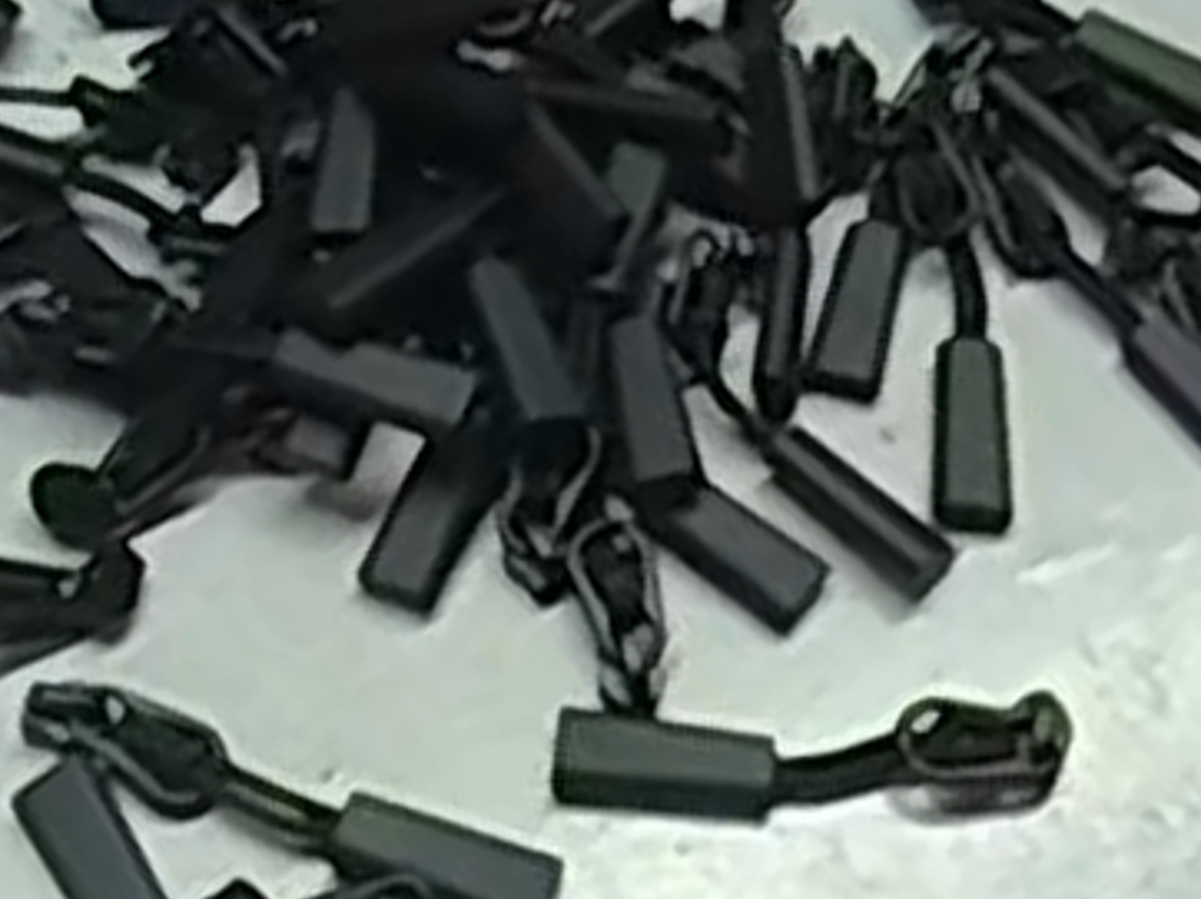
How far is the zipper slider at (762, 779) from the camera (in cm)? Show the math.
Edge pixels: (549, 770), (1069, 754)
Real span ≈ 5.6 cm
Span in pixels = √((1069 − 549)² + (770 − 754)²) = 520 px
Focal length ≈ 2430 px
Depth = focal length × real span ÷ span in pixels = 2430 × 5.6 ÷ 520 = 26.2 cm
